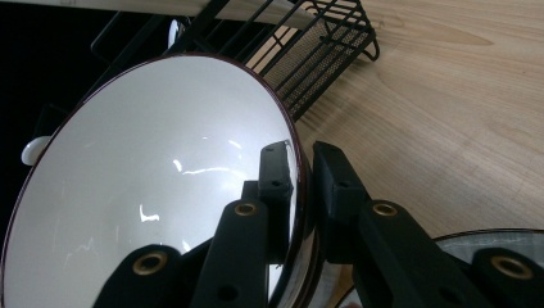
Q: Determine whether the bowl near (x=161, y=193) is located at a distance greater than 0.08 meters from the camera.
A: Yes.
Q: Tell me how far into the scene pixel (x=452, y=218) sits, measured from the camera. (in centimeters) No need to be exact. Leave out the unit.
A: 16
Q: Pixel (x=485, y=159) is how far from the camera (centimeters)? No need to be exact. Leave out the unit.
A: 16
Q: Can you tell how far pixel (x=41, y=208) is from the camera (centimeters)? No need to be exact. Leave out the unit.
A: 16
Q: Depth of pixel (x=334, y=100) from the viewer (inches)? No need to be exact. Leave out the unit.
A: 10
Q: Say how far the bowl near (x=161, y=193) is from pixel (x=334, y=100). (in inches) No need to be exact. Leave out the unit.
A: 6
